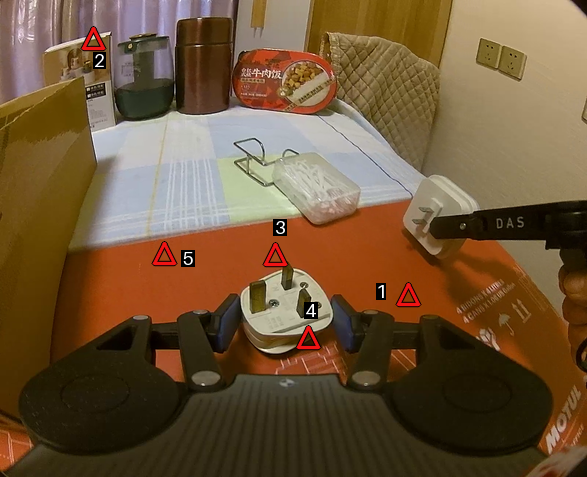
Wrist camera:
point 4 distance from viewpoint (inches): 5.5
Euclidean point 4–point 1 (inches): 4.4
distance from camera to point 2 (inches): 11.5
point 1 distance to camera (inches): 8.1
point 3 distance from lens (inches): 8.9
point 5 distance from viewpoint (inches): 8.3
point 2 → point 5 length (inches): 17.2
